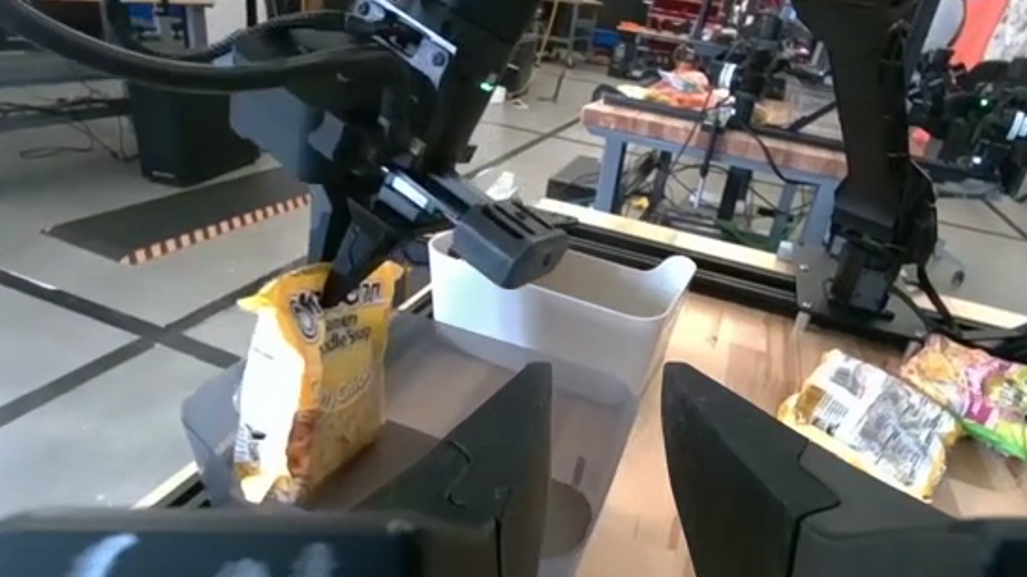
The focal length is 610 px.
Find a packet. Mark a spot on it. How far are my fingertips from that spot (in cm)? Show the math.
Where the fingertips would meet: at (616, 393), depth ≈ 11.0 cm
Packet: at (312, 391), depth ≈ 28.3 cm
Ahead = object depth - fingertip depth = 28.3 - 11.0 = 17.3 cm
Right of the fingertips ≈ -12.6 cm
Down from the fingertips ≈ 3.0 cm
Straight-line distance = √(ahead² + right² + down²) = √(17.3² + (-12.6)² + 3.0²) = 21.6 cm
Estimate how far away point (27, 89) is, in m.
2.900
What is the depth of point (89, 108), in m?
2.949
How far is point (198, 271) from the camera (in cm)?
223.8
